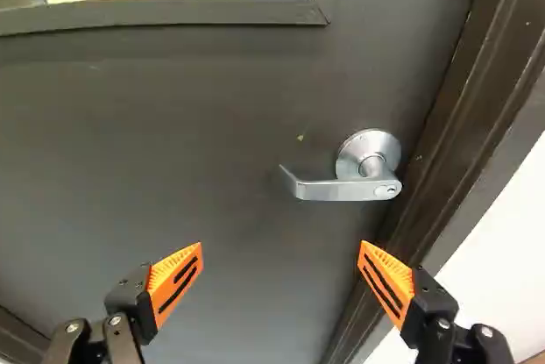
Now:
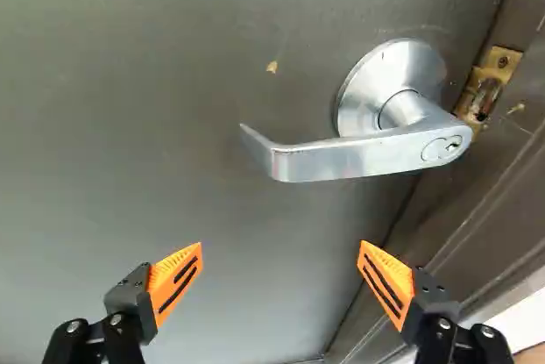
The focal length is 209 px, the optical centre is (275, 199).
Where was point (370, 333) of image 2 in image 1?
[353, 317]
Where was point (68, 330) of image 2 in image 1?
on the gripper
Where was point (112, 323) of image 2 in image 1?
on the gripper
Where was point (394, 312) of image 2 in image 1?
on the gripper
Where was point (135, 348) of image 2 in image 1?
on the gripper
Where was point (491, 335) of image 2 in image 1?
on the gripper
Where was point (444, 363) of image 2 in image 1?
on the gripper
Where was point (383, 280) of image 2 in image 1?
on the gripper
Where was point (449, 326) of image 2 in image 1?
on the gripper
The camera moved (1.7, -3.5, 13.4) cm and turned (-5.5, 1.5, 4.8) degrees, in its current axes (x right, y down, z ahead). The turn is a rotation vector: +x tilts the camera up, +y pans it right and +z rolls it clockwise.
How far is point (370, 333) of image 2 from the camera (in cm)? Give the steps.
Same point in image 1: (353, 317)
Lens distortion: small
Without the rotation = (353, 317) rotated by (5.5, -1.5, -4.8) degrees = (352, 285)
Parallax in y = 285 − 333 = -48 px
Pixels from centre = 285 − 199 = 86 px
Depth = (focal length × move down − pixels from centre × move ahead) / parallax = (209 × (-3.5) − 86 × 13.4) / (-48) = (-731.5 − 1152.4) / (-48) = -1883.9 / (-48) = 39.2 cm
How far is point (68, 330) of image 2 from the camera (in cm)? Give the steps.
Same point in image 1: it moves with the camera, so can't triangulate
Depth by eye ≈ 9.6 cm
